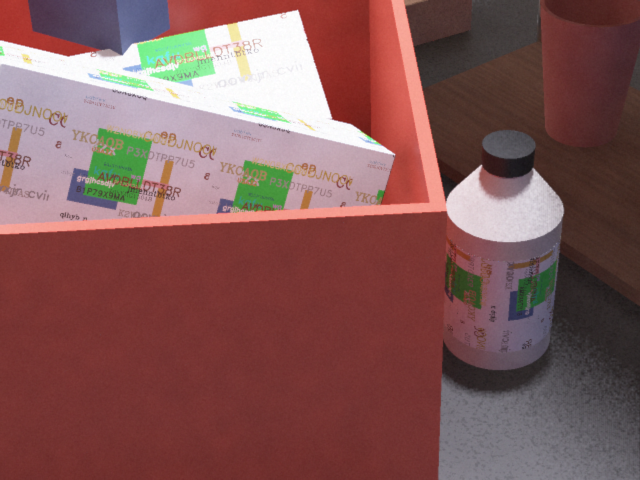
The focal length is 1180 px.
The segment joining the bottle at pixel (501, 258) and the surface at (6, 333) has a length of 289 mm.
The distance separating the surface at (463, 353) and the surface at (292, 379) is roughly 213 mm.
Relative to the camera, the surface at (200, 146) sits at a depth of 560 mm.
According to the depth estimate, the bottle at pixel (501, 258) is 680 mm from the camera.
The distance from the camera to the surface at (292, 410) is 562 mm.
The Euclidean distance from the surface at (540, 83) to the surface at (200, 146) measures 498 mm.
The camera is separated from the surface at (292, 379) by 550 mm.
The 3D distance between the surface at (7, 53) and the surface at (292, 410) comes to 215 mm.
